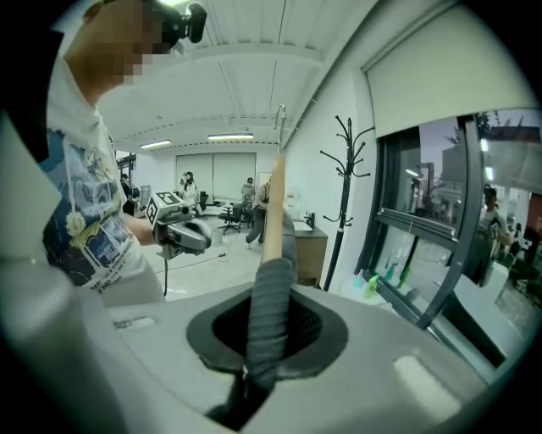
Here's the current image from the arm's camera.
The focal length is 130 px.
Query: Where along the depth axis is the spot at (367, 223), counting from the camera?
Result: It's roughly 0.99 m from the lens.
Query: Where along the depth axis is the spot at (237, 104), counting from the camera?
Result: It's roughly 2.06 m from the lens.
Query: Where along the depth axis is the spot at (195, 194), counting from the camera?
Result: It's roughly 3.26 m from the lens.
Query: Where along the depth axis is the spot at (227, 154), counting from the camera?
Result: It's roughly 4.31 m from the lens.
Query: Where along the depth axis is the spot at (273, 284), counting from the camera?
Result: It's roughly 0.07 m from the lens.
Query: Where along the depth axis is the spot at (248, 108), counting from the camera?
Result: It's roughly 2.21 m from the lens.
